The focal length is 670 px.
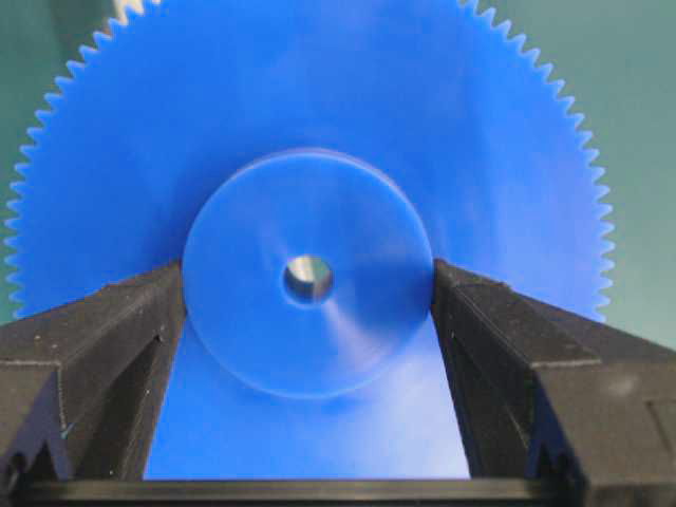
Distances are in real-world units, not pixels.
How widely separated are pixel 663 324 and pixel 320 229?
265mm

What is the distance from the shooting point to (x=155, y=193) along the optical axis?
0.161m

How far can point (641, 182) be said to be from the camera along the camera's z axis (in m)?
0.344

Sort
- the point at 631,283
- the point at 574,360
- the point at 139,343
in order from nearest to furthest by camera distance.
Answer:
the point at 574,360, the point at 139,343, the point at 631,283

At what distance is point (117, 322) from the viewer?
12.0cm

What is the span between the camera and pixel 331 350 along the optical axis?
0.159 meters

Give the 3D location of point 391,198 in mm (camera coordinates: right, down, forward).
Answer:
(14, -11, 148)

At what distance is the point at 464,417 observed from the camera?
0.134 meters

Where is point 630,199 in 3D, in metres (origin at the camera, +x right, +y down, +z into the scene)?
(0.156, -0.026, 0.344)

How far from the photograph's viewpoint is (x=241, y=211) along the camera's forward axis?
0.487 feet

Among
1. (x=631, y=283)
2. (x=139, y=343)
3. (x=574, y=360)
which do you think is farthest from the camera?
(x=631, y=283)

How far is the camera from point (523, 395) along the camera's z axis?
0.099 metres

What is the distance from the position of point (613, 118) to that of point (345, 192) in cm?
25.2

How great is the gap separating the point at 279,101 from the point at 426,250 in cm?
4.8

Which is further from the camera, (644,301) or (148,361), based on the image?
(644,301)

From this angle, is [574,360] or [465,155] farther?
[465,155]

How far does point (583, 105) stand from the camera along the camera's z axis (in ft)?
1.139

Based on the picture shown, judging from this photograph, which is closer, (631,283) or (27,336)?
(27,336)

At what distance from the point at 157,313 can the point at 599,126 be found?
283 mm

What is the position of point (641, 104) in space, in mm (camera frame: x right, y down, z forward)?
(163, -75, 345)

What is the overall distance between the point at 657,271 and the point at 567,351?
0.906 ft

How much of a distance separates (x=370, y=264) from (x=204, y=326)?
4.1cm

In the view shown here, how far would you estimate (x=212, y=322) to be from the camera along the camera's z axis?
15.7cm
